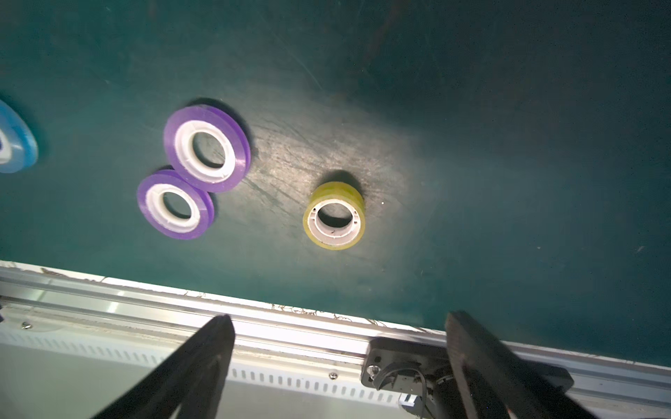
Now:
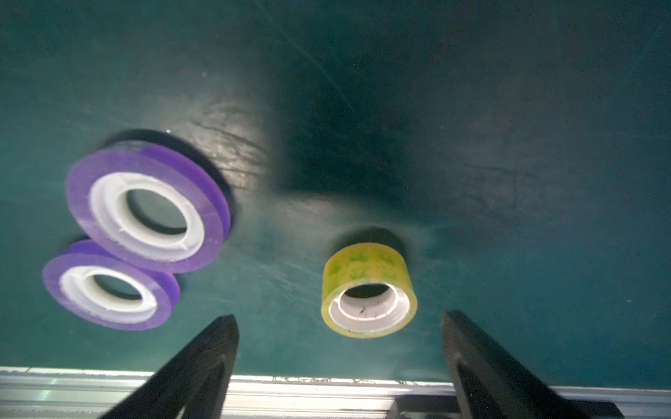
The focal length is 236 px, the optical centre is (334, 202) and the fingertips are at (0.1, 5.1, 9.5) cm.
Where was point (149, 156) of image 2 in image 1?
[211, 111]
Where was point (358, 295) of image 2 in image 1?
[330, 224]
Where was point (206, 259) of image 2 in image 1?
[234, 182]
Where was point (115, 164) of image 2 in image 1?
[192, 115]
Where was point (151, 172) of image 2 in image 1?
[210, 121]
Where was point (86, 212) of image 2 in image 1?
[171, 145]
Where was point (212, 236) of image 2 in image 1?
[239, 166]
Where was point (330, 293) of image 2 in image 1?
[309, 208]
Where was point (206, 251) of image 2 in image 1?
[235, 176]
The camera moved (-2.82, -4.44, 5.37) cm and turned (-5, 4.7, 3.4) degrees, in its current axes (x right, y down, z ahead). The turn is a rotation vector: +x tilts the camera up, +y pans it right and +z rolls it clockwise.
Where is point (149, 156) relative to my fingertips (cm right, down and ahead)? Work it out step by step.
In image 1: (211, 111)
Lens distortion: small, but non-square pixels can throw off triangulation
Depth: about 7.8 cm
Right of the camera = (x - centre x) * depth / focal length = (149 - 334) * 7.8 / 236 = -6.1 cm
Down from the camera = (y - centre y) * depth / focal length = (156 - 202) * 7.8 / 236 = -1.5 cm
Offset = (right, down, depth) - fingertips = (-6.1, -1.5, 7.8) - (0.1, 5.1, 9.5) = (-6.2, -6.6, -1.7) cm
Between the fingers? no
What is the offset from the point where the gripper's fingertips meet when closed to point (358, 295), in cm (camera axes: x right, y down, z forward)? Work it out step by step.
In image 1: (330, 224)
Lens distortion: small
With the camera's turn undone = (330, 224) rotated by (5, -4.7, -3.4) degrees = (311, 204)
Parallax in y = 204 - 295 = -91 px
Pixels from centre = 204 - 202 = 2 px
Depth = (focal length * move down - pixels from centre * move ahead) / parallax = (236 * (-4.44) - 2 * 5.37) / (-91) = (-1047.84 - 10.74) / (-91) = -1058.58 / (-91) = 11.6 cm
Right of the camera: about 1.2 cm
Down from the camera: about 4.3 cm
Offset = (right, down, depth) - fingertips = (1.2, 4.3, 11.6) - (0.1, 5.1, 9.5) = (1.1, -0.8, 2.1) cm
Between the fingers? no
